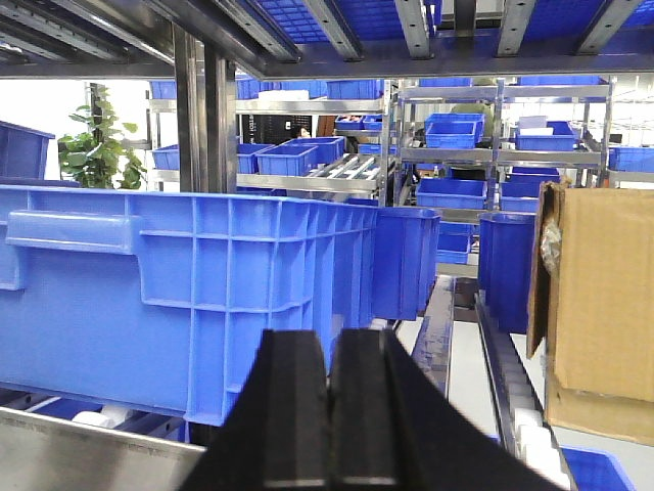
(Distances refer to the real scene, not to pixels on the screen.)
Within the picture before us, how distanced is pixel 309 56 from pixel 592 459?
43.77 inches

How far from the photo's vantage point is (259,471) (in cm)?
7.0

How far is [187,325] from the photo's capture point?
356 millimetres

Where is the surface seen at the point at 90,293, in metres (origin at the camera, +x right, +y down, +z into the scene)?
(-0.179, 0.048, 0.373)

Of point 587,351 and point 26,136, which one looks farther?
point 26,136

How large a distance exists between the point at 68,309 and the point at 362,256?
1.137 ft

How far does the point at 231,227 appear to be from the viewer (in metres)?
0.337

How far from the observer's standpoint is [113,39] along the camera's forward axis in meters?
1.151

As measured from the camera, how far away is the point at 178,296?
355mm

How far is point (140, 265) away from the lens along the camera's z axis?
356 mm

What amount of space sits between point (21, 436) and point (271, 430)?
315 mm

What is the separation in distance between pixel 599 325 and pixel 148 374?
337 mm

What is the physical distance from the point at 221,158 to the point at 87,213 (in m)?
0.700

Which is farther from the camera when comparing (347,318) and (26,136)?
(26,136)

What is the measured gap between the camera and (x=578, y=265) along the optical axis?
397 millimetres

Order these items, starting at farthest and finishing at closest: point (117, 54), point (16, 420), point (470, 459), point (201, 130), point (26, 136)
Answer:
point (26, 136)
point (117, 54)
point (201, 130)
point (16, 420)
point (470, 459)

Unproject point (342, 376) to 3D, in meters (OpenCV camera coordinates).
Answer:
(0.001, 0.028, 0.097)

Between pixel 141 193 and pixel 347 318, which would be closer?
pixel 141 193

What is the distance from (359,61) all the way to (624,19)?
0.497 meters

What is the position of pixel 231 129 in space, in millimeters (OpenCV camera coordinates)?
(-218, -208, 1071)

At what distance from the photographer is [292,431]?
0.262 feet

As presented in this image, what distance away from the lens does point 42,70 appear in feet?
4.160

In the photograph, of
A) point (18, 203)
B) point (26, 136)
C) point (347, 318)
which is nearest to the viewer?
point (18, 203)
